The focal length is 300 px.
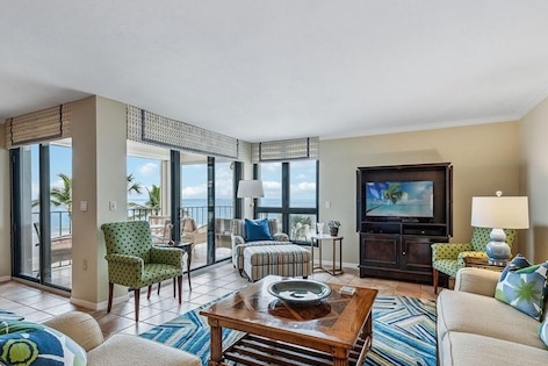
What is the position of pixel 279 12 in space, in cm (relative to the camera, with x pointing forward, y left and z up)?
(184, -3, 101)

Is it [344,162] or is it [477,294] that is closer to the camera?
[477,294]

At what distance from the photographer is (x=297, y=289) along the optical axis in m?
2.34

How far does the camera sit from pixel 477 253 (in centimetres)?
335

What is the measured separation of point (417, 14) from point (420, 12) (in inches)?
1.0

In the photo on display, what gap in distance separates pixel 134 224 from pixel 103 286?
0.74 meters

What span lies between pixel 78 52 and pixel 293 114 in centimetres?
242

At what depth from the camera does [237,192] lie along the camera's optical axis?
18.3ft

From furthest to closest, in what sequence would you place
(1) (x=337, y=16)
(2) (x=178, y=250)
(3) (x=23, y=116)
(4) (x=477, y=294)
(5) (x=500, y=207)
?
(3) (x=23, y=116) → (2) (x=178, y=250) → (5) (x=500, y=207) → (4) (x=477, y=294) → (1) (x=337, y=16)

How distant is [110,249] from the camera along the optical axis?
3233 mm

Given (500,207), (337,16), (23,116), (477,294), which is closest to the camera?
(337,16)

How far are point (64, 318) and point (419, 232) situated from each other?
4.25 metres

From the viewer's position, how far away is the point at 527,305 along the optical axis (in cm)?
192

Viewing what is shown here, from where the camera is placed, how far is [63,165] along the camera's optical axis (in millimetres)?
4485

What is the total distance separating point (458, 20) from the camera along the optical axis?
192 cm

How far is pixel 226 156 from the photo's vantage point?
17.4 feet

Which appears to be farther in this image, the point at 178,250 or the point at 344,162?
the point at 344,162

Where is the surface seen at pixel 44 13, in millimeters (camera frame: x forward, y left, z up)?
(1856, 1369, 1008)

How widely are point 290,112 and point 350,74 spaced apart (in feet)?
4.16

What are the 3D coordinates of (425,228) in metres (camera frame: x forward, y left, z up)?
(4.29, -2.20, -0.67)

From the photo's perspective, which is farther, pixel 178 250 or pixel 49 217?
pixel 49 217

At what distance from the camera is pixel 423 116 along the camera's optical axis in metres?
4.06

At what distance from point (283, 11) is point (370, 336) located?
94.3 inches
